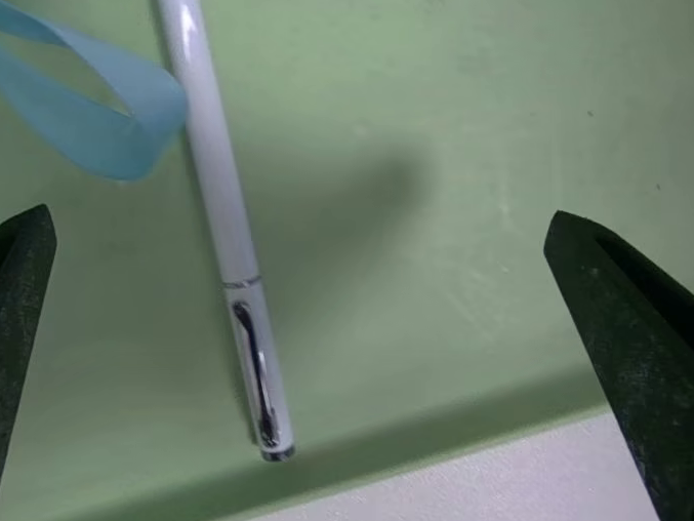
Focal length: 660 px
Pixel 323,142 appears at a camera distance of 0.160 m.
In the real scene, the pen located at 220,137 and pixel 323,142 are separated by 0.025 m, point to point.
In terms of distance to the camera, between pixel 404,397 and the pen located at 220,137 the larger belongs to pixel 404,397.
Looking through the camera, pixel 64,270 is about 0.153 m away.
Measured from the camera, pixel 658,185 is 0.180 m away.
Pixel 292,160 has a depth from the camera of 0.159 m.
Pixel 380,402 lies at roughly 0.177 m from the camera.
